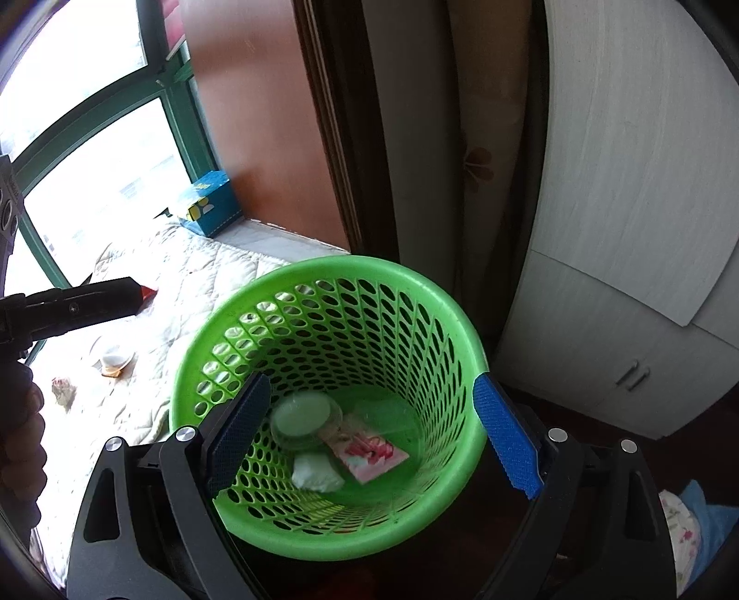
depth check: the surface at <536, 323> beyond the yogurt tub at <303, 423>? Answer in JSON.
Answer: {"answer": true}
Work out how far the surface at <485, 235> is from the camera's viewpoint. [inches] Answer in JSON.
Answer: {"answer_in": 23.8}
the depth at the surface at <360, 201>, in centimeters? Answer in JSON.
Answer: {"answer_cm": 34.3}
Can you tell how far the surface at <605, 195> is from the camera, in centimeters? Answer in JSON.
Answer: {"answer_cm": 28.5}
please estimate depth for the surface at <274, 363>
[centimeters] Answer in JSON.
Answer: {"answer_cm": 33.1}
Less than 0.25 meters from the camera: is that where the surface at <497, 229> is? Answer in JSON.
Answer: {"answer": false}
